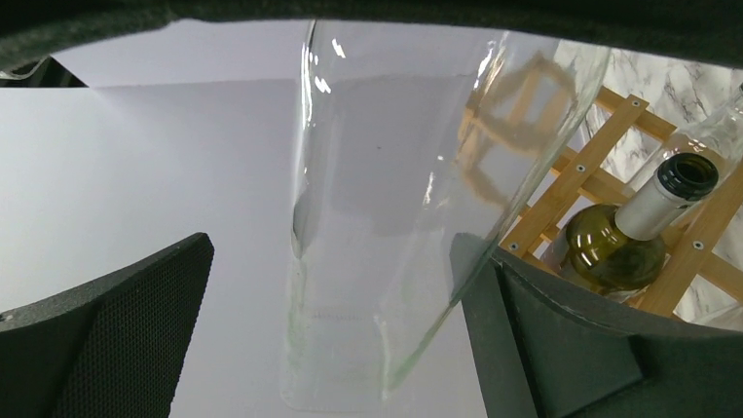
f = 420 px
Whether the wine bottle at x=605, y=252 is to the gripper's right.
yes
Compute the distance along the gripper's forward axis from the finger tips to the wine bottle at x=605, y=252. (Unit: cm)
Roughly 8.6 centimetres ahead of the tips.
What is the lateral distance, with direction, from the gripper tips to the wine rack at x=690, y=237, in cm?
Just about 27.9 centimetres right.
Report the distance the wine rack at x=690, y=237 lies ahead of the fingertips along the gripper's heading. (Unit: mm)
Still 102 millimetres.
